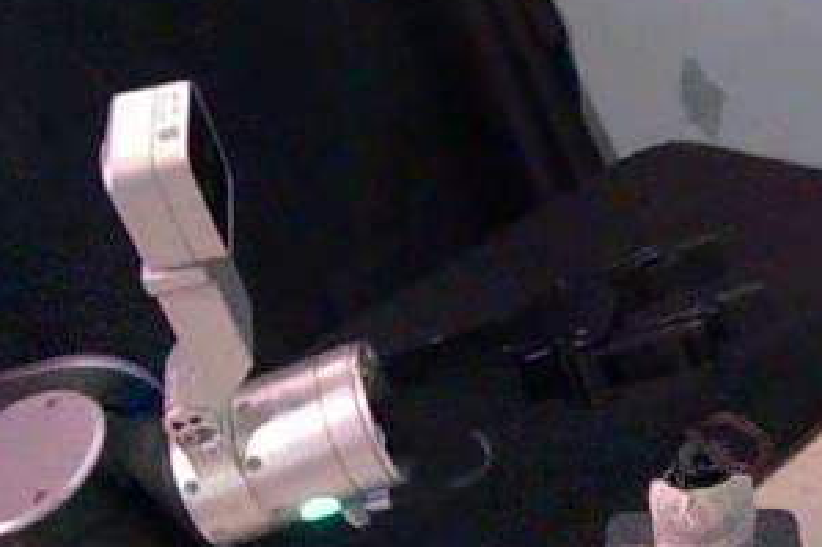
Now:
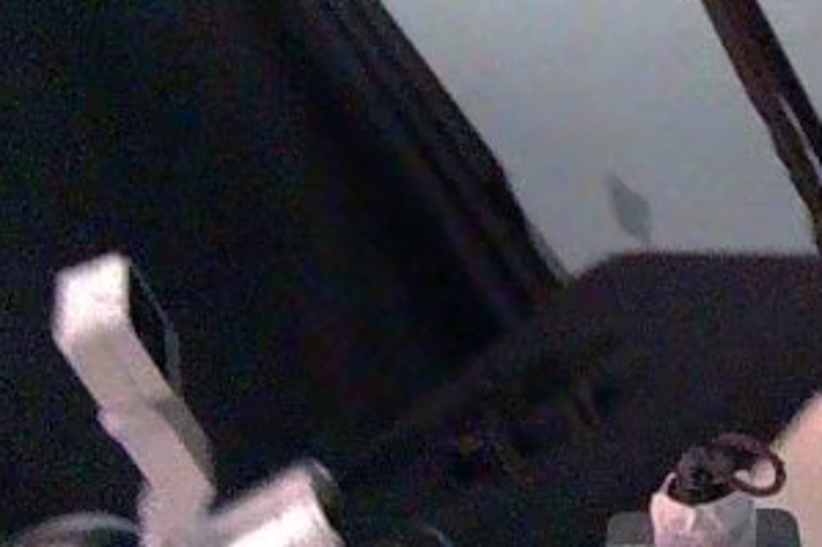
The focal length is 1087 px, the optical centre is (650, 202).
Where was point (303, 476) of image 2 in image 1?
[350, 361]
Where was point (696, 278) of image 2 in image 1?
[769, 190]
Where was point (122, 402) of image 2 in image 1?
[166, 254]
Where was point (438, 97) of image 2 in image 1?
out of view
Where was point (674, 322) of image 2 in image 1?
[741, 234]
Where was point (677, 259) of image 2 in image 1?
[747, 164]
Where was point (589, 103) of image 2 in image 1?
out of view
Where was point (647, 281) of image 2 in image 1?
[711, 182]
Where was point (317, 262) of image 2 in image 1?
[359, 98]
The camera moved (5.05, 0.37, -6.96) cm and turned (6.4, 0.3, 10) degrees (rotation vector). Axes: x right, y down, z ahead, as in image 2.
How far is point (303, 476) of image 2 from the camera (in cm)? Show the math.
In image 1: (350, 361)
Lens distortion: small
Without the rotation = (350, 361) rotated by (-6.4, -0.3, -10) degrees = (380, 539)
Parallax in x = 380 - 303 = 77 px
Pixels from centre = 380 - 650 = -270 px
Depth = (focal length * move right - pixels from centre * move ahead) / parallax = (1087 * 5.05 - (-270) * (-6.96)) / 77 = (5489.35 - 1879.2) / 77 = 3610.15 / 77 = 46.9 cm
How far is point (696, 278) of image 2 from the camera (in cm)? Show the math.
In image 1: (769, 190)
Lens distortion: small
Without the rotation = (769, 190) rotated by (-6.4, -0.3, -10) degrees = (770, 291)
Parallax in x = 770 - 696 = 74 px
Pixels from centre = 770 - 650 = 120 px
Depth = (focal length * move right - pixels from centre * move ahead) / parallax = (1087 * 5.05 - 120 * (-6.96)) / 74 = (5489.35 - (-835.2)) / 74 = 6324.55 / 74 = 85.5 cm
